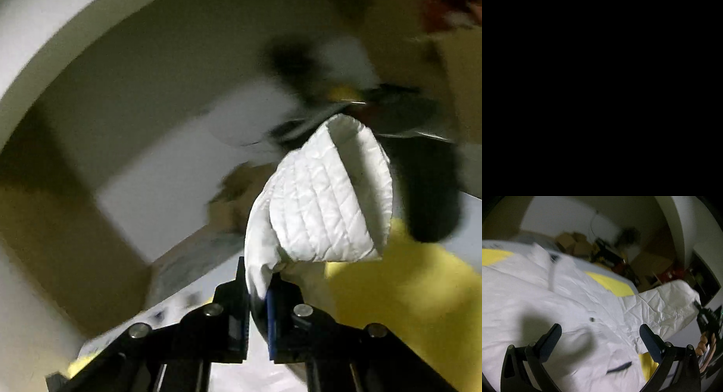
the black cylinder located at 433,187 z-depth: 0.29 metres.
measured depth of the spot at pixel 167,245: 2.16 metres.
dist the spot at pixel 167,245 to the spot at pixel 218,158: 0.93 metres.
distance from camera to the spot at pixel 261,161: 2.05 metres.
